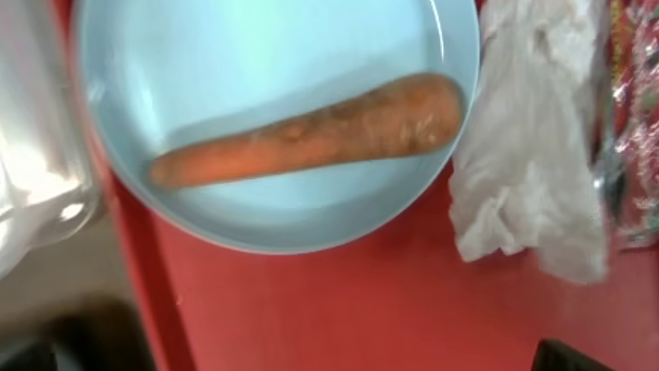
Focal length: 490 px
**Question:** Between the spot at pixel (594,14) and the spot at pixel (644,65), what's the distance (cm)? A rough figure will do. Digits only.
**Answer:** 4

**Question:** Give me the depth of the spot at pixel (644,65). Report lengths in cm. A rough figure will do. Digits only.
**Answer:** 25

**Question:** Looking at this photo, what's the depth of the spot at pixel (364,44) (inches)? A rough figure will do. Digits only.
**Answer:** 10

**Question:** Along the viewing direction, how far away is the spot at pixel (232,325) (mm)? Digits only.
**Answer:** 258

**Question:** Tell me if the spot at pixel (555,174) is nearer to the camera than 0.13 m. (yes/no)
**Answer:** no

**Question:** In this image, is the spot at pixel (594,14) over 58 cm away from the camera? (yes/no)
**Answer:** no

